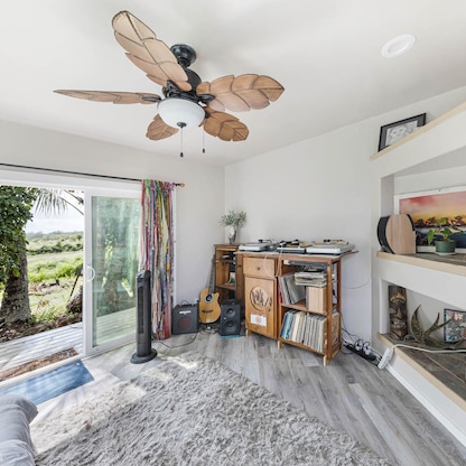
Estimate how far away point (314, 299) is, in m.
2.131
